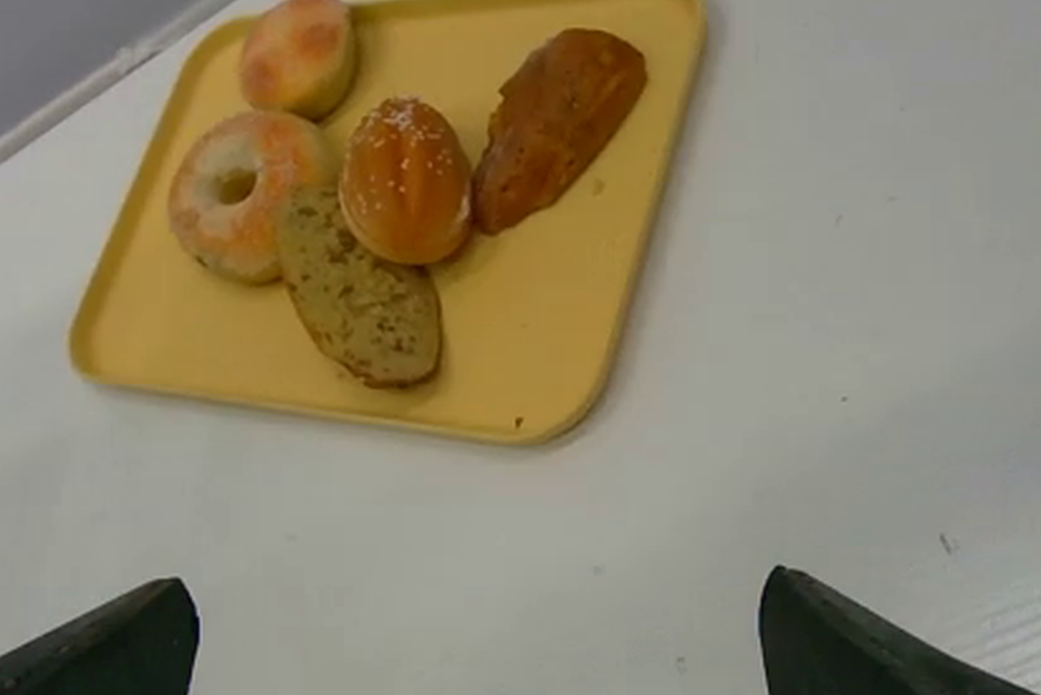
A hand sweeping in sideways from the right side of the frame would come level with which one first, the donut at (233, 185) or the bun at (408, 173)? The bun
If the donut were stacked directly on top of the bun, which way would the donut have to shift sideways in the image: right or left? Right
